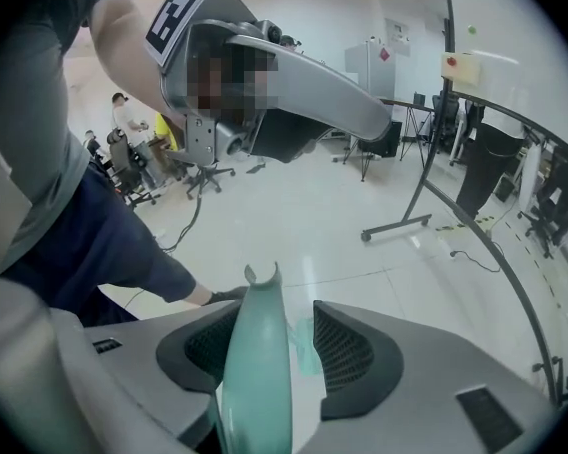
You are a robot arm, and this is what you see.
Input: how far pixel [282, 245] from pixel [390, 167]
Measure in millimetres. Answer in JSON.
Output: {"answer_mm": 1679}
Input: I'd like the distance from the camera to pixel [290, 317]. Measure in millimetres. Answer in JSON.
Output: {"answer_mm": 680}
Input: Relative to the camera, is pixel [293, 239] farther off than pixel [338, 135]? Answer in JSON.
Output: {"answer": false}
Input: What's the camera depth reading for pixel [412, 278], in millimetres? Answer in JSON.
Output: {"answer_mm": 692}
Input: Quick one: pixel [318, 200] or pixel [390, 167], which is farther out from the camera? Answer in JSON.
Output: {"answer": "pixel [390, 167]"}
